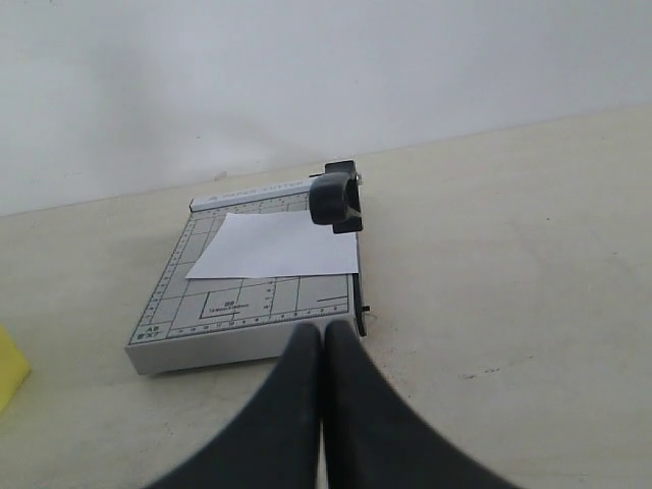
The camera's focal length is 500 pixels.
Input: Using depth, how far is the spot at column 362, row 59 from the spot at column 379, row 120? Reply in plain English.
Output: Estimated: 3.3 inches.
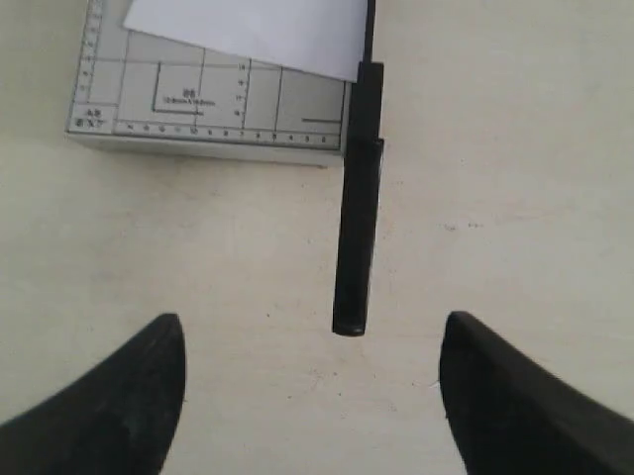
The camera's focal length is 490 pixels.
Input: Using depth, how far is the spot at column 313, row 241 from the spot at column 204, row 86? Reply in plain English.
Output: Estimated: 4.7 inches.
